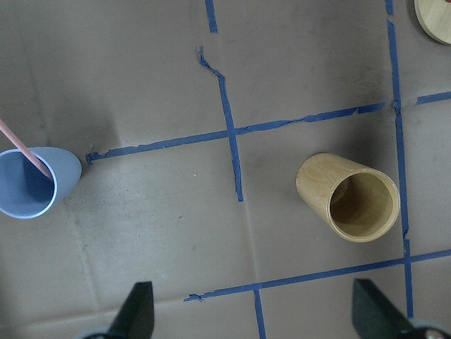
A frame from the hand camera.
gripper approach offset of the cup at pixel (x=32, y=183) (mm) = 263
sideways and up-down gripper shift to the cup at pixel (x=32, y=183) (mm) = 265 left / 15 up
